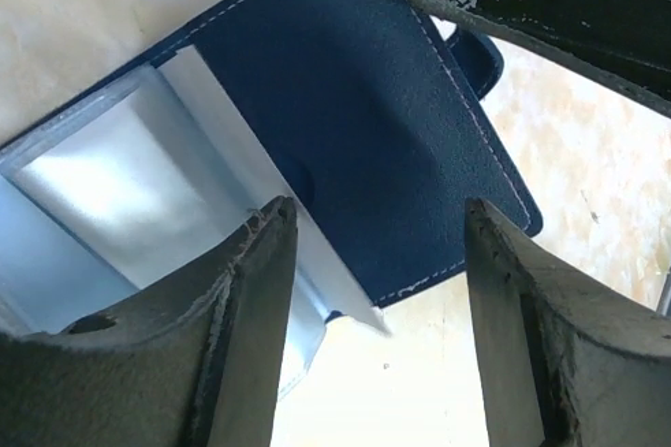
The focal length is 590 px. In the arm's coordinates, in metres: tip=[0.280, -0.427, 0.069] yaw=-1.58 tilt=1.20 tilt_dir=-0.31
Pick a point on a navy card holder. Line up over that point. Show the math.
Navy card holder: pixel (364, 95)
Where the gripper would land: (348, 215)
Offset right in the picture: about -0.004 m
Offset up in the picture: about 0.030 m
Picture right, in the arm's axes = (cos(yaw), sin(yaw)) = (cos(-1.58), sin(-1.58)) = (-0.009, -1.000)
Picture up, in the arm's axes = (-sin(yaw), cos(yaw)) = (1.000, -0.009)
Move = offset right * picture right + offset up * picture up = -0.004 * (-0.009, -1.000) + 0.030 * (1.000, -0.009) = (0.030, 0.004) m
Target = tip + move = (0.280, -0.427) + (0.030, 0.004) = (0.310, -0.423) m
Length of the move = sqrt(0.030^2 + 0.004^2) = 0.030 m
Lined up before the move (within 0.02 m)? 0.030 >= 0.02, so no
